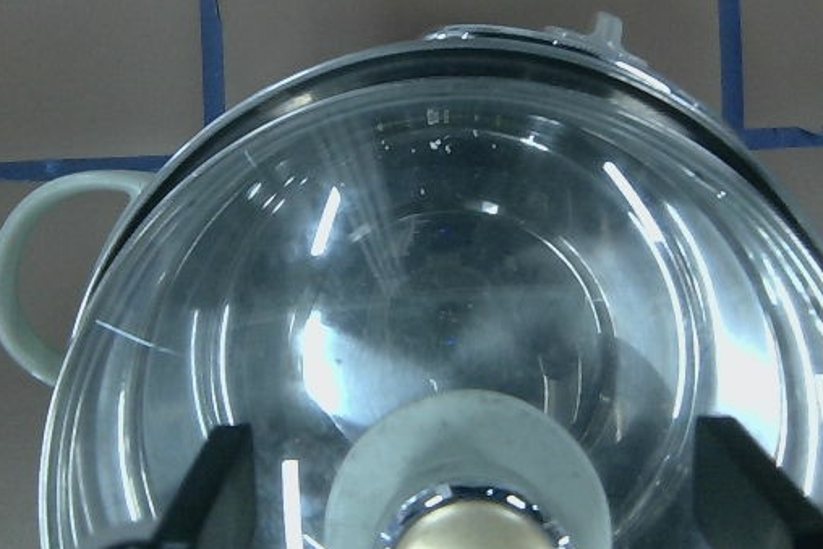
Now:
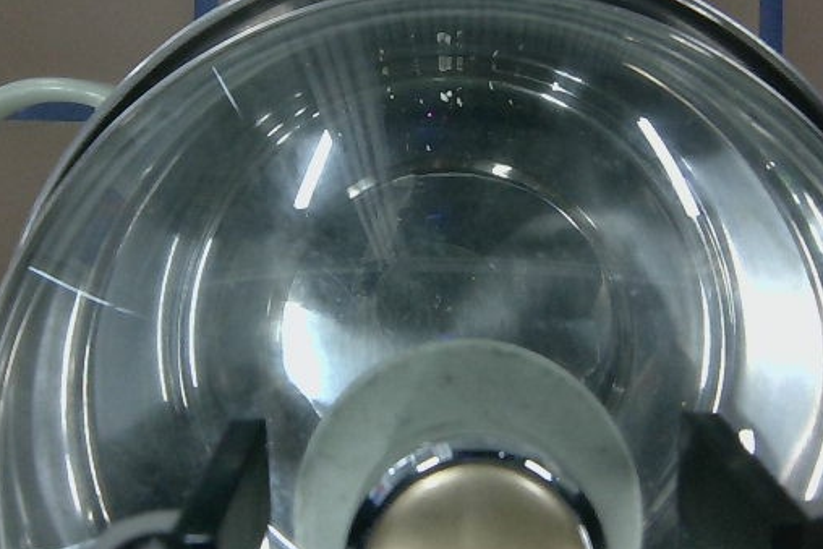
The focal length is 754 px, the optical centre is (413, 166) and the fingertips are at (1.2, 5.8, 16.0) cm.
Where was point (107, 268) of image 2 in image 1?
[154, 317]
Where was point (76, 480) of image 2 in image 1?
[132, 494]
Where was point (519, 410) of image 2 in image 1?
[504, 446]
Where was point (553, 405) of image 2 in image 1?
[532, 440]
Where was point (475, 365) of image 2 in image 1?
[466, 411]
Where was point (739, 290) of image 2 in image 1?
[708, 301]
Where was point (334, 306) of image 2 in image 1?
[347, 335]
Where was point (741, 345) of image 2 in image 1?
[712, 350]
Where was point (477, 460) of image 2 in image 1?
[471, 498]
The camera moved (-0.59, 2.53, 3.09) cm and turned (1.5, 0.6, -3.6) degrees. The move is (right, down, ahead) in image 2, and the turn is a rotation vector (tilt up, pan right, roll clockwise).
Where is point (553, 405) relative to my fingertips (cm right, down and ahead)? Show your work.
Same point in image 1: (532, 440)
Lens distortion: small
Corrected for the turn = (532, 440) rotated by (-1.5, -0.6, 3.6) degrees = (507, 469)
Disparity in y = 469 - 405 = 64 px
Pixels from centre = 469 - 166 = 303 px
Depth = (focal length * move down - pixels from centre * move ahead) / disparity = (754 * 2.53 - 303 * 3.09) / 64 = (1907.62 - 936.27) / 64 = 971.35 / 64 = 15.2 cm
Right of the camera = (x - centre x) * depth / focal length = (553 - 413) * 15.2 / 754 = 2.8 cm
Down from the camera = (y - centre y) * depth / focal length = (405 - 166) * 15.2 / 754 = 4.8 cm
Offset = (right, down, depth) - fingertips = (2.8, 4.8, 15.2) - (1.2, 5.8, 16.0) = (1.6, -1.0, -0.8) cm
Would the fingertips close on that exact spot? yes
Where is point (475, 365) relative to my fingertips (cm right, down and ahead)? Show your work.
Same point in image 1: (466, 411)
Lens distortion: small
Corrected for the turn = (466, 411) rotated by (-1.5, -0.6, 3.6) degrees = (442, 435)
Disparity in y = 435 - 365 = 70 px
Pixels from centre = 435 - 166 = 269 px
Depth = (focal length * move down - pixels from centre * move ahead) / disparity = (754 * 2.53 - 269 * 3.09) / 70 = (1907.62 - 831.21) / 70 = 1076.41 / 70 = 15.4 cm
Right of the camera = (x - centre x) * depth / focal length = (475 - 413) * 15.4 / 754 = 1.3 cm
Down from the camera = (y - centre y) * depth / focal length = (365 - 166) * 15.4 / 754 = 4.1 cm
Offset = (right, down, depth) - fingertips = (1.3, 4.1, 15.4) - (1.2, 5.8, 16.0) = (0.1, -1.7, -0.6) cm
Would the fingertips close on that exact spot? maybe
